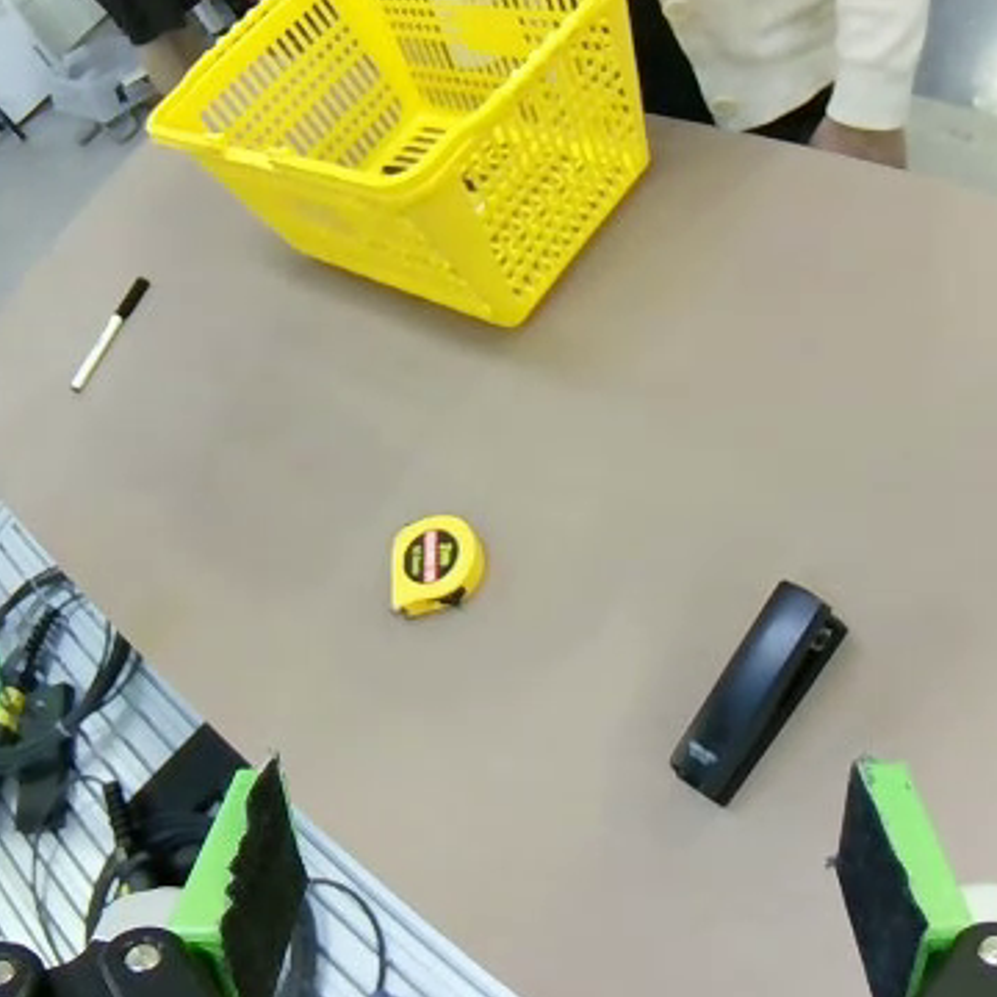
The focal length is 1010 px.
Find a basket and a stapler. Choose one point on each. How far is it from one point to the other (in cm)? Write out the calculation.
Basket: at (505, 200), depth ≈ 63.9 cm
Stapler: at (757, 688), depth ≈ 48.7 cm
Offset across the image ≈ 31.4 cm
Depth offset = 63.9 - 48.7 = 15.2 cm
Straight-line distance = √(offset across the image² + depth offset²) = √(31.4² + 15.2²) = 34.9 cm
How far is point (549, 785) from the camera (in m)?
0.545
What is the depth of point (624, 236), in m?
0.745
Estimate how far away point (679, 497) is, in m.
0.614
